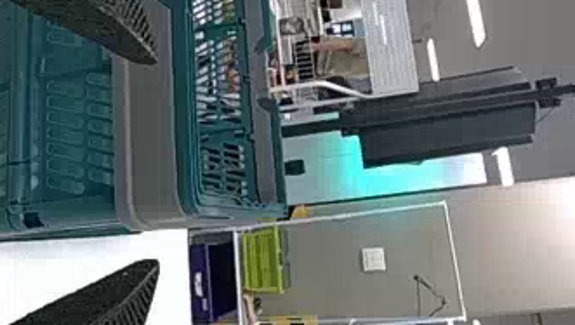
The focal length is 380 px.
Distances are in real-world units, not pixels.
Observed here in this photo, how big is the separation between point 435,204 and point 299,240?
81.0cm

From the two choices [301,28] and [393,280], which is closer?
[301,28]

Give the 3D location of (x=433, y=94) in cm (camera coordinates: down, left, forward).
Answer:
(-28.0, -60.3, 151.9)

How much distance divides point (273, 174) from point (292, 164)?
4.175 ft

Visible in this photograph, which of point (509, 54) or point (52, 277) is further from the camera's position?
point (509, 54)

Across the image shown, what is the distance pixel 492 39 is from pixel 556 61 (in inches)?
47.20

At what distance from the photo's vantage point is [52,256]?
0.441 meters

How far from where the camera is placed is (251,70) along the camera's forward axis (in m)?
0.584

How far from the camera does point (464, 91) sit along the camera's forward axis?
1488mm

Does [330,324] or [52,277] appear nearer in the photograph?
[52,277]

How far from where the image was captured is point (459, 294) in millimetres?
1906

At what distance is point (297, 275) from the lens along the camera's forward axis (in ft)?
7.323

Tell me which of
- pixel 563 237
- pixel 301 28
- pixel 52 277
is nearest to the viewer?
pixel 52 277

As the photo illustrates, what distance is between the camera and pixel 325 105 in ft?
5.439

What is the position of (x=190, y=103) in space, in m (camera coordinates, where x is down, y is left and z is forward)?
(-0.043, 0.070, 0.276)

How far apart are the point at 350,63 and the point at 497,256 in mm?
1401

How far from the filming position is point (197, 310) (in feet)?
5.681

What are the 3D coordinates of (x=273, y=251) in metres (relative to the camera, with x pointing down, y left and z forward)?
(0.454, 0.068, 1.945)

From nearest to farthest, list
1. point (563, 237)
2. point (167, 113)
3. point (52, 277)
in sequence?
point (167, 113) < point (52, 277) < point (563, 237)

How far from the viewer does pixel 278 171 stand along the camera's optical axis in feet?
1.837

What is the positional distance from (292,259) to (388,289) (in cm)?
57.5

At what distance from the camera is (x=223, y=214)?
1.039 feet

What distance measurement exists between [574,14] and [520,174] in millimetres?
1416
